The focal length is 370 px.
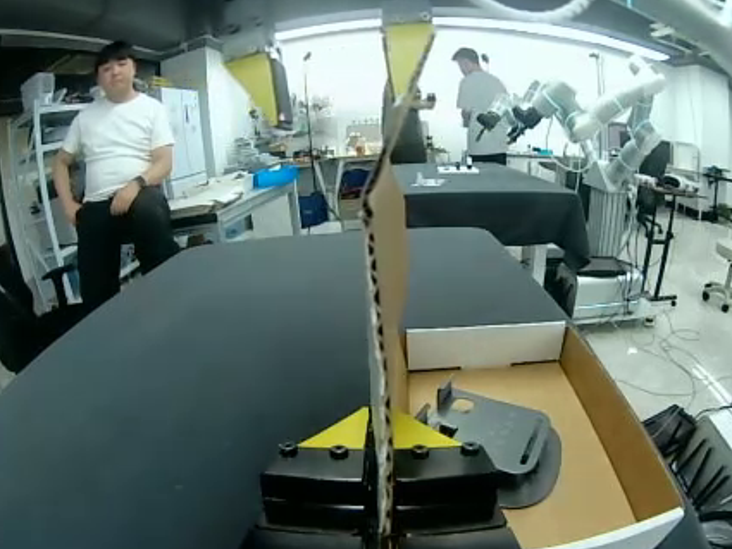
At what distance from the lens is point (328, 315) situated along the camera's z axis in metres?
0.425

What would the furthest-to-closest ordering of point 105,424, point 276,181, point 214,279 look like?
point 276,181, point 214,279, point 105,424

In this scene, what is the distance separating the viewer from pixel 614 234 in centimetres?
161.6

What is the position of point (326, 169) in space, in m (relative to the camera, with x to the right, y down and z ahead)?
(-0.488, -1.287, 4.312)

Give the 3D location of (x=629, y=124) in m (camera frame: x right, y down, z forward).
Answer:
(1.227, -0.719, 1.269)

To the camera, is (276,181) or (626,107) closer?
(626,107)

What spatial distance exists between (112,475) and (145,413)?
7.8 centimetres

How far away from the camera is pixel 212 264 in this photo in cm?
65.8

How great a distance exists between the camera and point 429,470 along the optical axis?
0.237 ft

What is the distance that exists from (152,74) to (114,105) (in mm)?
3226

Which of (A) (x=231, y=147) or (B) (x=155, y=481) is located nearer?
(B) (x=155, y=481)

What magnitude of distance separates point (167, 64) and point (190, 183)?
175.1 centimetres

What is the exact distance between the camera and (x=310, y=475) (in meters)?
0.070

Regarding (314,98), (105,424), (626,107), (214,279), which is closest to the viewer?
(105,424)

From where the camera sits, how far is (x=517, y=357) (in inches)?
11.53

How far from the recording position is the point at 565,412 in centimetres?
23.0

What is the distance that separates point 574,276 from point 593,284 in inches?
4.35

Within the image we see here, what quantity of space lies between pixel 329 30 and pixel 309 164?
6.000 feet

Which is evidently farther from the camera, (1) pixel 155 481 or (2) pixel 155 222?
(2) pixel 155 222

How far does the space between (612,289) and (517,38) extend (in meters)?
3.801

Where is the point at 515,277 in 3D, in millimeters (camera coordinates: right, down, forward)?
(208, 4, 476)

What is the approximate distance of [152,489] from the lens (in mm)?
192

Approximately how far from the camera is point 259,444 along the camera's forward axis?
0.239m
